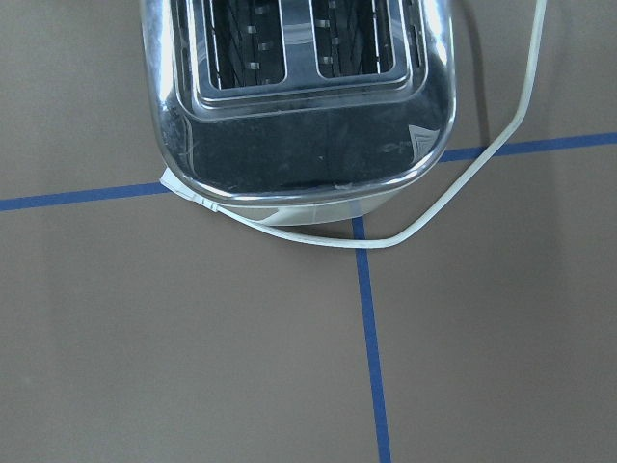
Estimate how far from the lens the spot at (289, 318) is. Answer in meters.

About 0.397 m.

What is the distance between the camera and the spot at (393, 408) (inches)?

Approximately 15.4 in.

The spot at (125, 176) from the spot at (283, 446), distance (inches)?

11.0 in or so.

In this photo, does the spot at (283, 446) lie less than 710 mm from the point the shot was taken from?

yep

